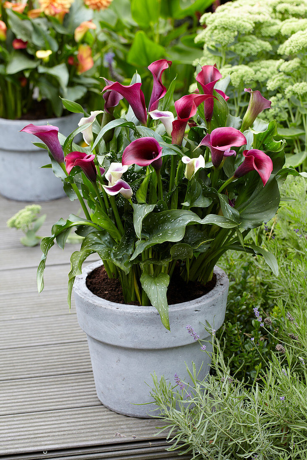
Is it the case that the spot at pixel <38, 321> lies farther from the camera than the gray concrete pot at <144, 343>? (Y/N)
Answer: Y.
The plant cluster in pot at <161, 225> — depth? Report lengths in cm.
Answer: About 120 centimetres.
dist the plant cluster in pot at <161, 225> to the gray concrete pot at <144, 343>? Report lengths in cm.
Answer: About 22 centimetres.
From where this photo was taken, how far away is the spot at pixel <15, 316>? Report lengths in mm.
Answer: About 1767 millimetres.
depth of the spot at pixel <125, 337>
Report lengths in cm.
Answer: About 124 centimetres.
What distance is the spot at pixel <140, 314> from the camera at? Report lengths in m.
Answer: About 1.22 metres.
